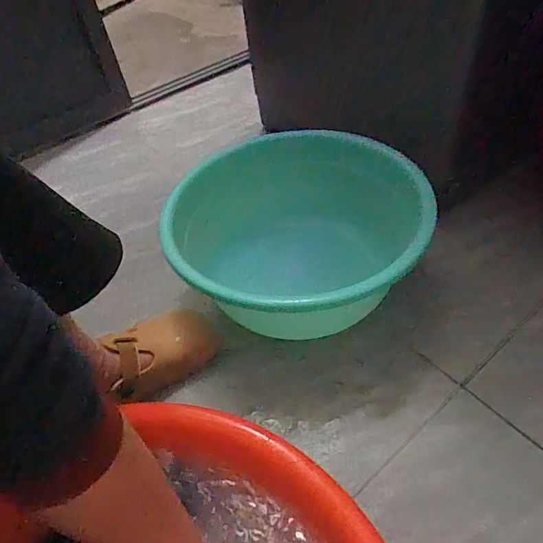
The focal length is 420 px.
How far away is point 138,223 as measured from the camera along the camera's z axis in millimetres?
783

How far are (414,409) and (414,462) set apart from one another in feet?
0.21

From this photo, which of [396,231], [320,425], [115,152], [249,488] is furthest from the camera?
[115,152]

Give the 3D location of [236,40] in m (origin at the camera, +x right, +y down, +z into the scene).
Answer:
(-0.121, -0.793, 1.439)

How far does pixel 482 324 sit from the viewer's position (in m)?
0.59

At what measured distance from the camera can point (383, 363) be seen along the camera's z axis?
56.7 cm

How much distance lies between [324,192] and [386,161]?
0.11 meters

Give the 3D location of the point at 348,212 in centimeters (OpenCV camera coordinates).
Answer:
(12.7, -9.7, 68.8)

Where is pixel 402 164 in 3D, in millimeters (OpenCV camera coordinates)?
(192, -157, 616)

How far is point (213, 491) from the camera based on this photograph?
0.38 metres

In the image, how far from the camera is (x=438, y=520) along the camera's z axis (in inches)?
17.33

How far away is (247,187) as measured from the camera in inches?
27.52

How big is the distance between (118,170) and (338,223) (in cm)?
51.0

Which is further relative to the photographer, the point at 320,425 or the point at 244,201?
the point at 244,201

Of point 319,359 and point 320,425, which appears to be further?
point 319,359

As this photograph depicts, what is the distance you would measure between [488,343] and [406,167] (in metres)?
0.27

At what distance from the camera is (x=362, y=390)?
1.792 ft

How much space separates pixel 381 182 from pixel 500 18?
0.807 ft

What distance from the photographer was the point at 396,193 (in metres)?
0.64

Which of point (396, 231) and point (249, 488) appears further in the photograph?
point (396, 231)

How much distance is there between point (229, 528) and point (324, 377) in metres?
0.24

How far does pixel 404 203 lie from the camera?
0.64 m

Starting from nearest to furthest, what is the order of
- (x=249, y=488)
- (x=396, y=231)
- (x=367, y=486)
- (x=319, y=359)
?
1. (x=249, y=488)
2. (x=367, y=486)
3. (x=319, y=359)
4. (x=396, y=231)
